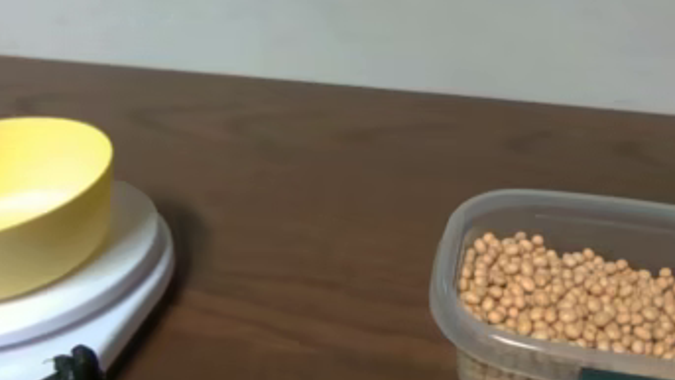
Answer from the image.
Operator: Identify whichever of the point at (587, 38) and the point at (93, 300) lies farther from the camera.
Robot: the point at (587, 38)
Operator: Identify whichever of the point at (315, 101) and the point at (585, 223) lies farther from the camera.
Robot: the point at (315, 101)
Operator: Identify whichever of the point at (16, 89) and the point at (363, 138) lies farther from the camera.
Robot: the point at (16, 89)
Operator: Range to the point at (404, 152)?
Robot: 51.5 cm
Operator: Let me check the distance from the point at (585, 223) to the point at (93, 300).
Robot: 24.6 cm
